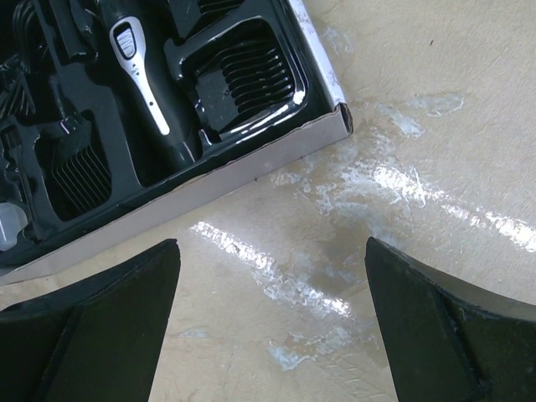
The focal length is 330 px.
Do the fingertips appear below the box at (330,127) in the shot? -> yes
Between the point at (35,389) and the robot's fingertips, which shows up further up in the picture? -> the robot's fingertips
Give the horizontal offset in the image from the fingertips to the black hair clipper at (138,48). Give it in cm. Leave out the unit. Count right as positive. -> -8.1
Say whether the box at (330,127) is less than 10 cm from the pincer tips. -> yes
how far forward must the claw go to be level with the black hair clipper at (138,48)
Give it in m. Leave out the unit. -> 0.117
